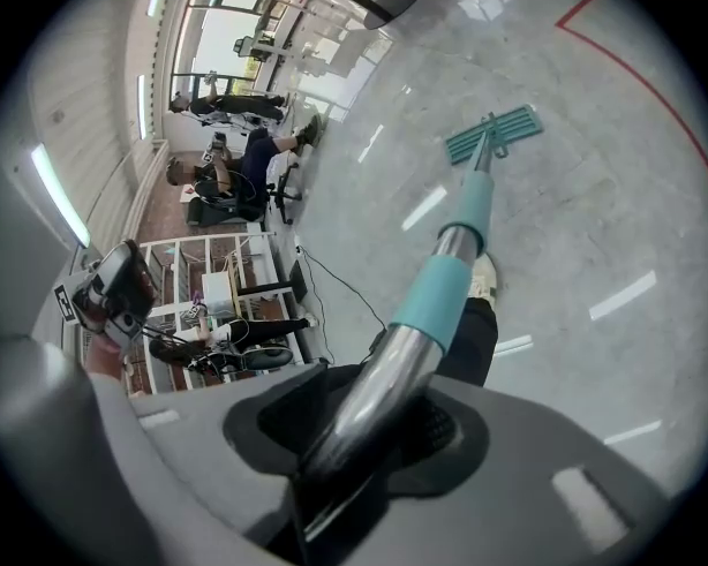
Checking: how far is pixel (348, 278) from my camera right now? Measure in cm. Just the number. 110.8
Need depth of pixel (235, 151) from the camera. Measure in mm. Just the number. 3233
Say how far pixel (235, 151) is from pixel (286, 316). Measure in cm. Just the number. 448.1
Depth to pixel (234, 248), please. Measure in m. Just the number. 2.562
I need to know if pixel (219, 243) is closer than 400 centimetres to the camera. Yes.
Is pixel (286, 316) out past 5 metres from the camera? No.
